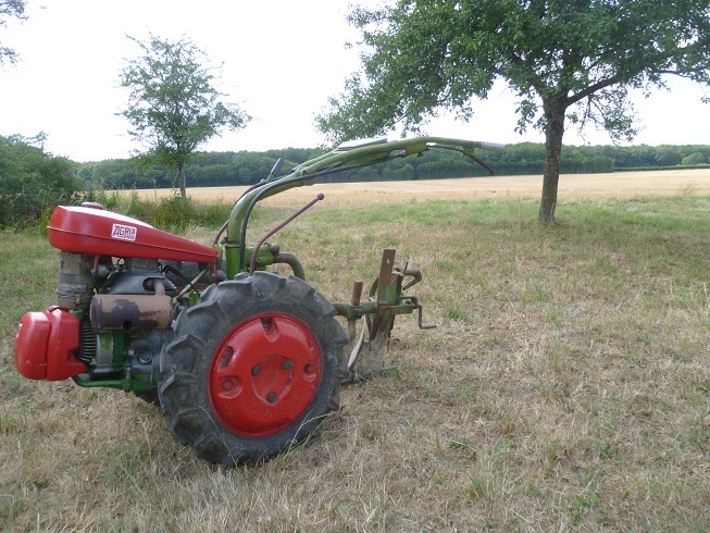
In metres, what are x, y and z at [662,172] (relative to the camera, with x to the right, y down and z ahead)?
(27.22, -8.32, 50.41)

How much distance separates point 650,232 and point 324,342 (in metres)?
11.0

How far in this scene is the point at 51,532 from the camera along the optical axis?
2.54m

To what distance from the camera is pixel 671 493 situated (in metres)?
2.84

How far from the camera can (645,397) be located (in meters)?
4.16

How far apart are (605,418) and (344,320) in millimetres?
2936

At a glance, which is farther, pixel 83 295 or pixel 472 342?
pixel 472 342

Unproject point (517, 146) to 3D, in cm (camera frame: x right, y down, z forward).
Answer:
(1166, -865, 4103)

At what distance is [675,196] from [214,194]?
69.8 ft

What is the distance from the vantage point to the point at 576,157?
158 feet

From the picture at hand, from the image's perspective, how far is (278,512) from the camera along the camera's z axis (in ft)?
8.93

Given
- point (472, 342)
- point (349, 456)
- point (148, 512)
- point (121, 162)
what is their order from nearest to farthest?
point (148, 512) < point (349, 456) < point (472, 342) < point (121, 162)

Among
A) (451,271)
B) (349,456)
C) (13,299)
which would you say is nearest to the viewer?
(349,456)

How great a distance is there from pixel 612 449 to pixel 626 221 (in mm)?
11846

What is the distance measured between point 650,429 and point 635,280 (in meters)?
4.78

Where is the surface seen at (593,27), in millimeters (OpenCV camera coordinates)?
(3767, -3776, 9016)

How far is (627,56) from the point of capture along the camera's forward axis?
1025 cm

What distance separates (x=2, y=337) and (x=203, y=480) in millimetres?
3668

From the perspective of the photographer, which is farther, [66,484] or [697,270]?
[697,270]

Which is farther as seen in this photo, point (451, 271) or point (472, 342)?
point (451, 271)

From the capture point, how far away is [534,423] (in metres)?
3.71

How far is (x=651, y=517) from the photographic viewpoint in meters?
2.73

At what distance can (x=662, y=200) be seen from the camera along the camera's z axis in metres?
21.6
